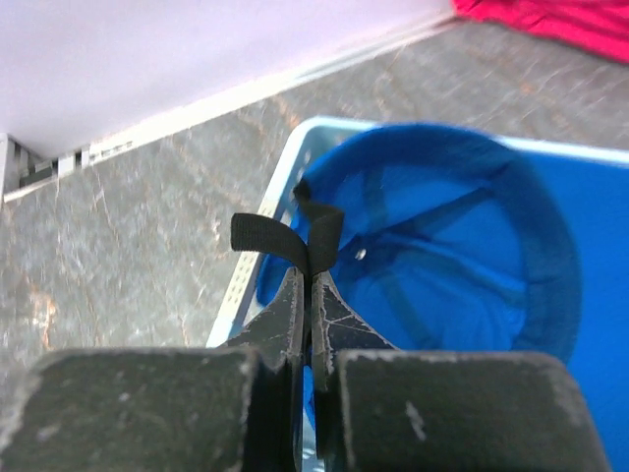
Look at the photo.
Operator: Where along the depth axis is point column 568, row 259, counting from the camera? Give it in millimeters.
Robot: Approximately 228 millimeters.
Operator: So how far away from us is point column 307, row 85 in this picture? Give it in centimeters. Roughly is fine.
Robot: Approximately 39 centimeters.
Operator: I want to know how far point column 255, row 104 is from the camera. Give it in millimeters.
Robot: Approximately 390 millimeters.
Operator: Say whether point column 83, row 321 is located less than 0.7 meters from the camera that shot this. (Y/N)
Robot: Y.
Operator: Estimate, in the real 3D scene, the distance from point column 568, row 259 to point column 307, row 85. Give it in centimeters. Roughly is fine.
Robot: Approximately 28 centimeters.
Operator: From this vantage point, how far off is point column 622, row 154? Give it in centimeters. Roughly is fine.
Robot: Approximately 21 centimeters.
